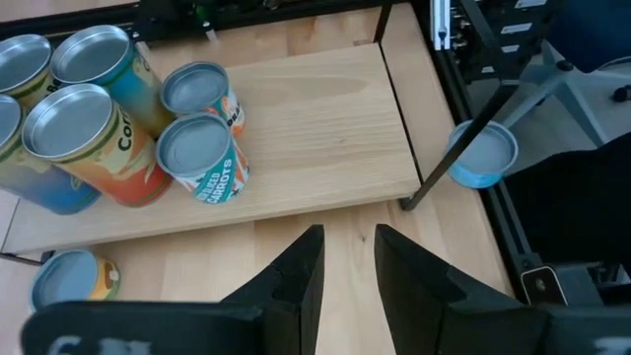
Q: what correction lines the end effector up with the orange can at [82, 133]? horizontal and vertical
Answer in cm. Use a full sentence.
A: For the TCP to aim directly at the orange can at [82, 133], the required in-plane correction is 18.5 centimeters left and 0.9 centimeters up.
Q: How far does the arm still need to advance before the fingertips are even with the orange can at [82, 133]? Answer in cm. Use a full sentence.
A: Counting only the direction the gripper points, the orange can at [82, 133] is ahead of the jaw tips by 13.4 centimeters.
Q: The grey-topped can at [200, 157], left or right of the fingertips, and how much? Answer in cm. Use a full sentence.
A: The lateral move that lines the hand up with the grey-topped can at [200, 157] is 11.0 centimeters left.
Q: Teleop check — nudging the hand 7 centimeters forward, would it still be short of the grey-topped can at [200, 157]?
A: yep
